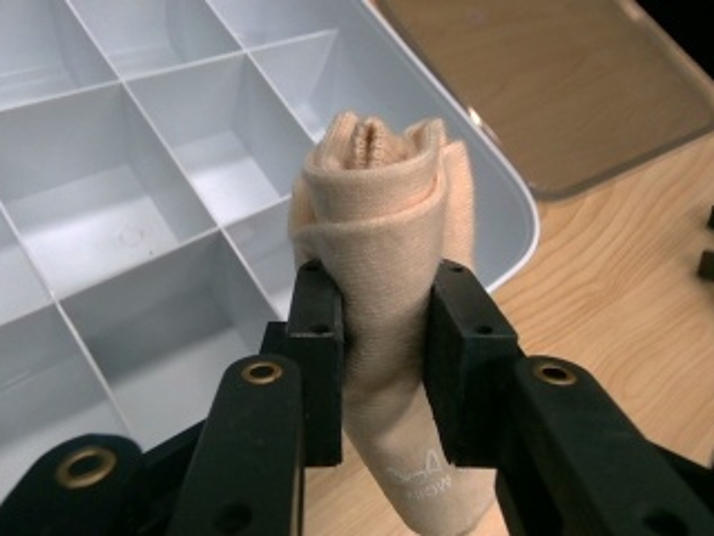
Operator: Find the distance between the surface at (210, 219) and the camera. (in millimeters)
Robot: Roughly 187 mm.
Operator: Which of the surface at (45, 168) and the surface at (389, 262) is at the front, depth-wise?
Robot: The surface at (389, 262).
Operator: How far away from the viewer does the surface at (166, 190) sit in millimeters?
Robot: Roughly 213 mm.
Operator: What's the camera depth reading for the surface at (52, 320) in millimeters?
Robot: Roughly 157 mm.
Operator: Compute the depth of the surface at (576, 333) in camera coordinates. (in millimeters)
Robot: Roughly 300 mm.
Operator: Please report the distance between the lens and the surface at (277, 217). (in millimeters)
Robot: Roughly 209 mm.
